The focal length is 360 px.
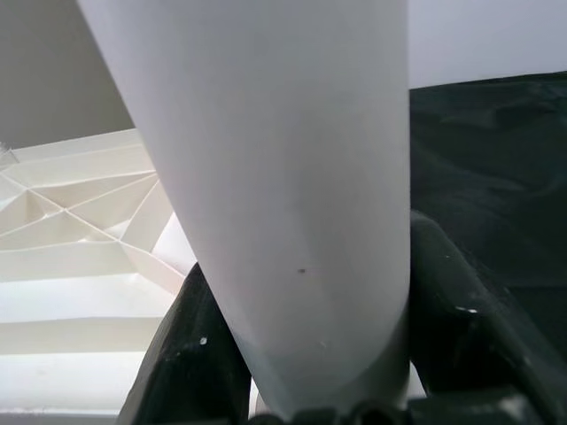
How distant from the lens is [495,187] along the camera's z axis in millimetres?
340

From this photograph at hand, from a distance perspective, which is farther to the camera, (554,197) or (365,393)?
(554,197)

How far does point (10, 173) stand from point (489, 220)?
436 mm

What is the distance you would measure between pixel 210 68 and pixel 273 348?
0.146ft

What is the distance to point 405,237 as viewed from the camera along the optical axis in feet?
0.190

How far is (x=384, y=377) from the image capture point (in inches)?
2.56

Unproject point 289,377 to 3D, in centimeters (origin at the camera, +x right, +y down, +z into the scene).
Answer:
(0.1, 3.0, 6.2)

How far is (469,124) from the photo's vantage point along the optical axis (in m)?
0.422

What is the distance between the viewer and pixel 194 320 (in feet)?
0.197

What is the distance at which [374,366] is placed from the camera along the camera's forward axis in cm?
6.2

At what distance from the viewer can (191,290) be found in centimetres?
6.7

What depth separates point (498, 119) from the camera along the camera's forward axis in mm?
421

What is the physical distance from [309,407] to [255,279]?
3.0 centimetres

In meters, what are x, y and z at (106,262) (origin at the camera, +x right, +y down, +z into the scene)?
(-0.124, 0.038, 0.250)

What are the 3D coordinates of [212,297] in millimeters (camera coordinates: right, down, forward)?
(-13, 16, 65)

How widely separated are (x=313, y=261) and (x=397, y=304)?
0.73 inches

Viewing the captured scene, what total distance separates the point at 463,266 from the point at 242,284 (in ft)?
0.124

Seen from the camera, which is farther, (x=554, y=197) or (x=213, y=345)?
(x=554, y=197)

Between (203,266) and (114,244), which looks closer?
(203,266)

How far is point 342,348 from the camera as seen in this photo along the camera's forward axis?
0.058m

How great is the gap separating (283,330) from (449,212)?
0.938 feet
